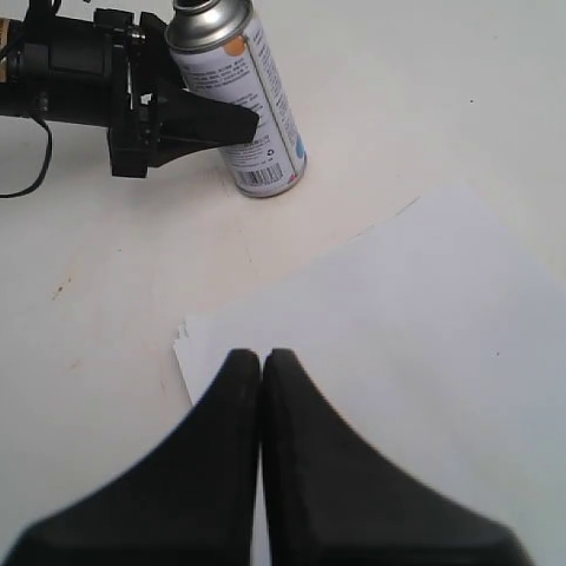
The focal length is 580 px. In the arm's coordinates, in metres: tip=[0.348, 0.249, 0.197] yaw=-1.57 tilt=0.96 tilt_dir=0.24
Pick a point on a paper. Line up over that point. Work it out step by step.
Paper: pixel (435, 335)
Spot straight below the gripper: (382, 543)
Error right in the image ≈ 0.042 m
Error up in the image ≈ 0.108 m
Image right, in the arm's axes = (cos(yaw), sin(yaw)) = (cos(-1.57), sin(-1.57)) = (0.001, -1.000)
Image up, in the arm's axes = (-sin(yaw), cos(yaw)) = (1.000, 0.001)
Move = error right × image right + error up × image up = 0.042 × (0.001, -1.000) + 0.108 × (1.000, 0.001) = (0.108, -0.042) m
Target = tip + move = (0.348, 0.249) + (0.108, -0.042) = (0.456, 0.207) m
Distance to move = √(0.108² + (-0.042)²) = 0.116 m
Lined up before the move (within 0.02 m)? 0.116 ≥ 0.02, so no
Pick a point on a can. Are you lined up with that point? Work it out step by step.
Can: pixel (218, 44)
Spot straight below the gripper: (382, 543)
Error right in the image ≈ -0.051 m
Error up in the image ≈ 0.245 m
Image right, in the arm's axes = (cos(yaw), sin(yaw)) = (cos(-1.57), sin(-1.57)) = (0.001, -1.000)
Image up, in the arm's axes = (-sin(yaw), cos(yaw)) = (1.000, 0.001)
Move = error right × image right + error up × image up = -0.051 × (0.001, -1.000) + 0.245 × (1.000, 0.001) = (0.245, 0.051) m
Target = tip + move = (0.348, 0.249) + (0.245, 0.051) = (0.593, 0.300) m
Distance to move = √(0.245² + 0.051²) = 0.250 m
Lined up (within 0.02 m)? 0.250 ≥ 0.02, so no
